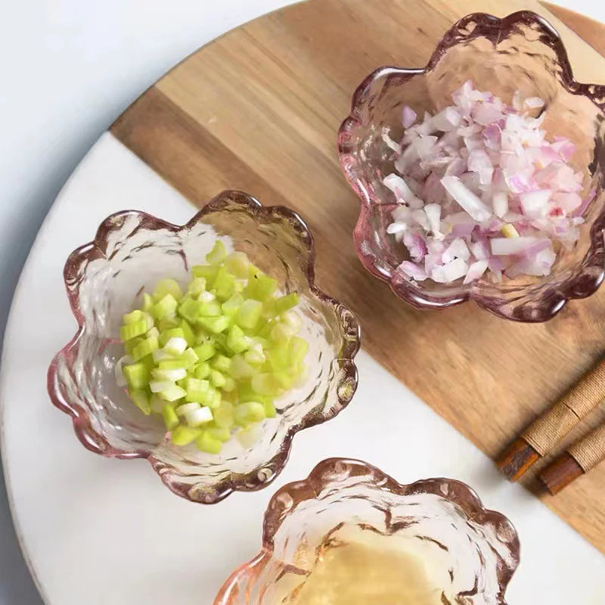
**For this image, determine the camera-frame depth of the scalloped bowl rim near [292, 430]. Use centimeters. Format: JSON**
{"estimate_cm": 35.3}

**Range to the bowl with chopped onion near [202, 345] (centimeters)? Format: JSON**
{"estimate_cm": 36.1}

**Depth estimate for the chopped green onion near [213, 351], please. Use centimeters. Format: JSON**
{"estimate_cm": 36.3}

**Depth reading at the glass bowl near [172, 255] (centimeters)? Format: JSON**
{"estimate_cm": 37.9}

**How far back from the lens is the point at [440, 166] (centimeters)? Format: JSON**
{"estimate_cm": 37.5}

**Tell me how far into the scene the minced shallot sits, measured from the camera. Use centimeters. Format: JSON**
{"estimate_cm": 37.1}

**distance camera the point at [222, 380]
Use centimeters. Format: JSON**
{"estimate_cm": 36.0}

